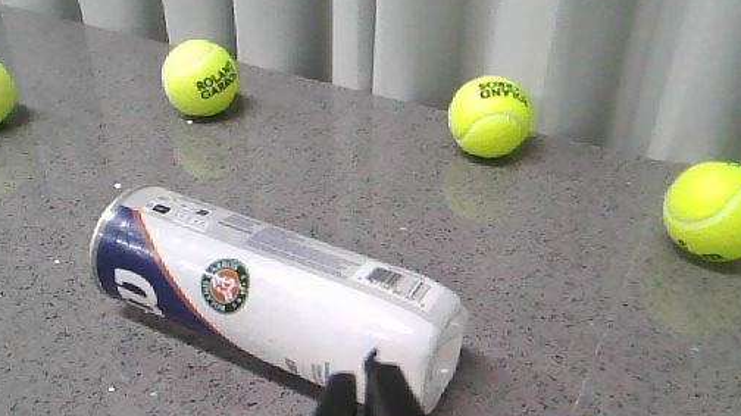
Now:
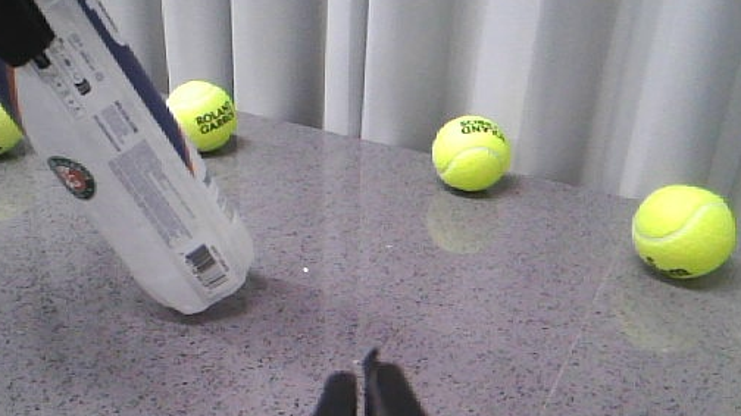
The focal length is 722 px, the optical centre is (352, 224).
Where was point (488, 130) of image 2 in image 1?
[509, 93]
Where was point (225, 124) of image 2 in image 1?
[228, 86]
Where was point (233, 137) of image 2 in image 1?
[237, 97]
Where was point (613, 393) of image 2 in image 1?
[641, 402]
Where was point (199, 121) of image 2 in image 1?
[199, 86]
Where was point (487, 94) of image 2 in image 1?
[506, 53]
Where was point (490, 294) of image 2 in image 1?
[510, 284]
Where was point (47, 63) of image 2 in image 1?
moved
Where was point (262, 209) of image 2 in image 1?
[269, 186]
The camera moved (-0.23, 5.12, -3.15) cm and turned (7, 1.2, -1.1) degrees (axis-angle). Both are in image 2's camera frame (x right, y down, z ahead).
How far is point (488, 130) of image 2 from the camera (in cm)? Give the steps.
Match in image 1: (509, 93)
Lens distortion: small
Corrected for the turn = (509, 93) rotated by (-7, -1.2, 1.1) degrees = (493, 186)
Disparity in y = 186 - 130 = 56 px
Pixels from centre = 186 - 224 = -38 px
Depth = (focal length · move down - pixels from centre · move ahead) / disparity = (722 · 5.12 - (-38) · (-3.15)) / 56 = (3696.64 - 119.7) / 56 = 3576.94 / 56 = 63.9 cm
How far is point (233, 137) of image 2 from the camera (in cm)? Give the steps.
Match in image 1: (237, 97)
Lens distortion: small
Corrected for the turn = (237, 97) rotated by (-7, -1.2, 1.1) degrees = (225, 184)
Disparity in y = 184 - 137 = 47 px
Pixels from centre = 184 - 224 = -40 px
Depth = (focal length · move down - pixels from centre · move ahead) / disparity = (722 · 5.12 - (-40) · (-3.15)) / 47 = (3696.64 - 126) / 47 = 3570.64 / 47 = 76.0 cm
